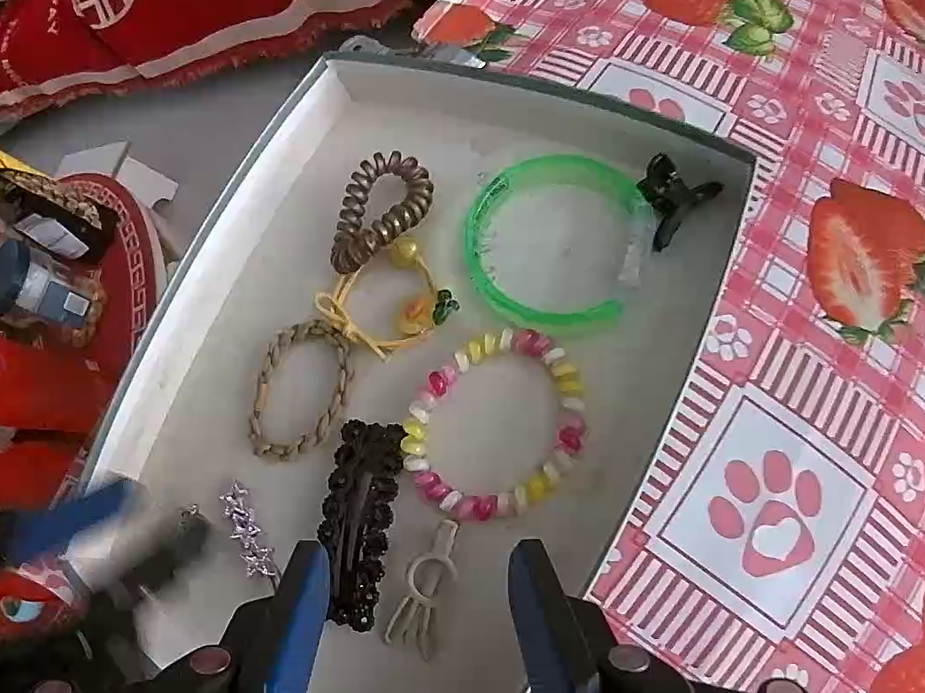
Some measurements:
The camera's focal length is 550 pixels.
Camera distance of the black beaded hair clip at (364, 485), in inches?
Answer: I'd estimate 8.1 inches.
The black beaded hair clip at (364, 485) — how long is it, in inches?
Answer: It's about 3.1 inches long.
